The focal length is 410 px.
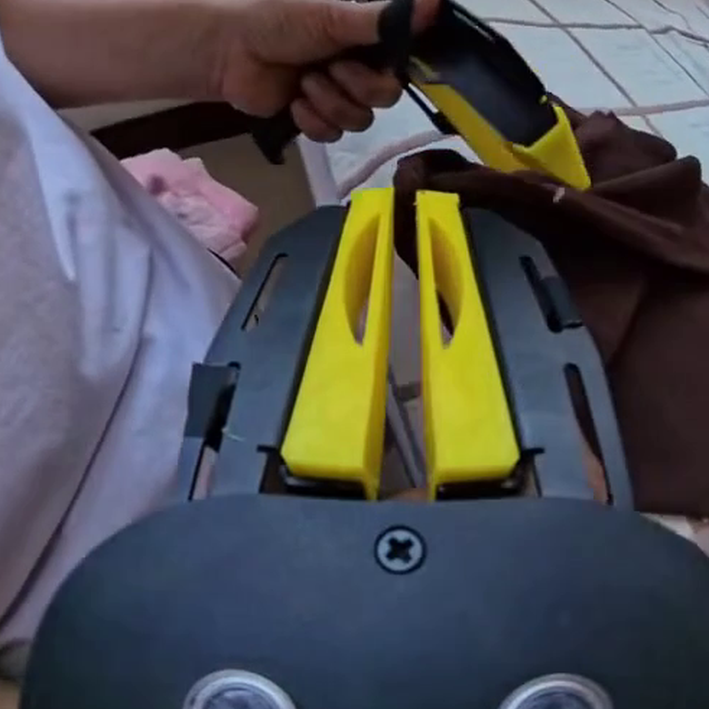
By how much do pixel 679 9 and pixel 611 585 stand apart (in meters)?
1.003

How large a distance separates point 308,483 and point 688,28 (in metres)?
0.920

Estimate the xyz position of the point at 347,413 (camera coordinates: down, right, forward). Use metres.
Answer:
(0.011, -0.001, 0.074)

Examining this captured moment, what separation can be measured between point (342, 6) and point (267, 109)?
0.067 m

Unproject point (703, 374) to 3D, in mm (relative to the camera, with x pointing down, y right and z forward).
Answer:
(31, 247, 227)

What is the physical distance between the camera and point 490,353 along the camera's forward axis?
0.077m

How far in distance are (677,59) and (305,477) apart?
2.383ft

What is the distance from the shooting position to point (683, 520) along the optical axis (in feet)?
0.683

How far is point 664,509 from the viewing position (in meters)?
0.211

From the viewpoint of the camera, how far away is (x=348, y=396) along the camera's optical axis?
7.6cm

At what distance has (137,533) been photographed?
0.188ft

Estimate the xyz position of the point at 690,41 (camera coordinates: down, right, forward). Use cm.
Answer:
(-50.5, 57.9, 39.0)

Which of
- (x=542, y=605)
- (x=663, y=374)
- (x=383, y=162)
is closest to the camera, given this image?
(x=542, y=605)

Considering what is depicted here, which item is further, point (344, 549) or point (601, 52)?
point (601, 52)

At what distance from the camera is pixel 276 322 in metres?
0.086

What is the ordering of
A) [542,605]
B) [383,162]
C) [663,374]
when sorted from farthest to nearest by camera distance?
[383,162] → [663,374] → [542,605]

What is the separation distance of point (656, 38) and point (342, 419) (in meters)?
0.743

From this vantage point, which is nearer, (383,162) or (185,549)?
(185,549)

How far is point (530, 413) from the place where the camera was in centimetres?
6.9

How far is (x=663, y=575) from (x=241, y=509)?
61 mm

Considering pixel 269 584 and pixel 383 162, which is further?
pixel 383 162

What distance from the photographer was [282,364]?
0.080 metres

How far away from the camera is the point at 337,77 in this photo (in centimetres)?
16.2
